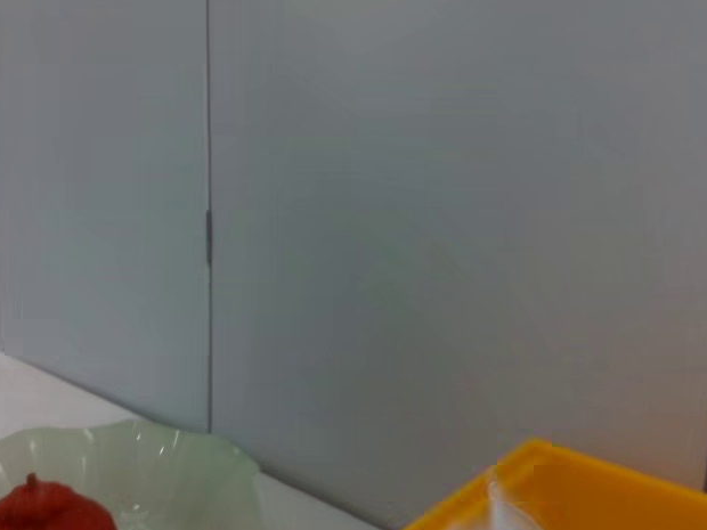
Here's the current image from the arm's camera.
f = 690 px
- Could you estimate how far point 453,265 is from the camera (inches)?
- Its depth is about 17.6 in.
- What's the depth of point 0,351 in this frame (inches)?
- 33.4 in.
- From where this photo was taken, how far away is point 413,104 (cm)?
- Point 413,104 sits about 44.9 cm away.
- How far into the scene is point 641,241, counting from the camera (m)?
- Estimated at 0.373 m.
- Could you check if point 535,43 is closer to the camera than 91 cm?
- Yes
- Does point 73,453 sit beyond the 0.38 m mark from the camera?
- Yes
